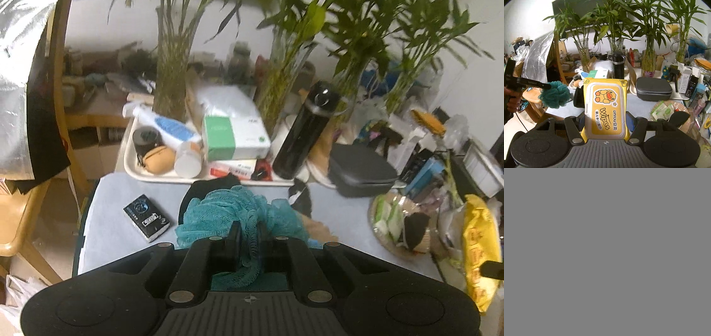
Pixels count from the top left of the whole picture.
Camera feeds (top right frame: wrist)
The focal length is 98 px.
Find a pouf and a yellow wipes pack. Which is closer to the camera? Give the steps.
Pouf: pixel (555, 95), depth ≈ 31.5 cm
Yellow wipes pack: pixel (605, 108), depth ≈ 11.2 cm
Comparison: 11.2 < 31.5
Closer: yellow wipes pack
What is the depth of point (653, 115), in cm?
42.3
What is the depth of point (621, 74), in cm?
53.0
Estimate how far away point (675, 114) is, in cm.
35.6
